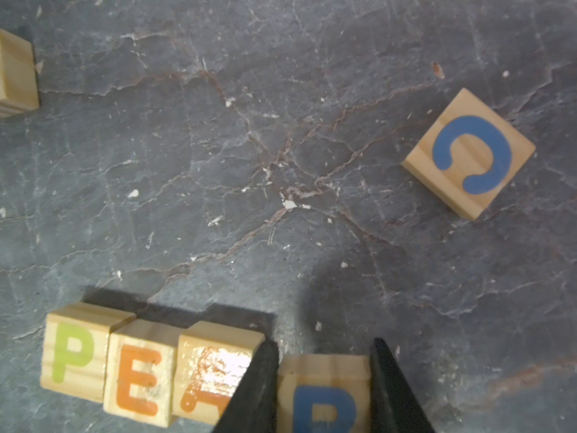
Checking: how far is the blue letter at x=333, y=431 from my camera right now?
69 mm
what's the real distance the block at x=472, y=151 to the blue letter at x=333, y=431
87 mm
how wide is the block at x=472, y=151, more than 20 mm?
yes
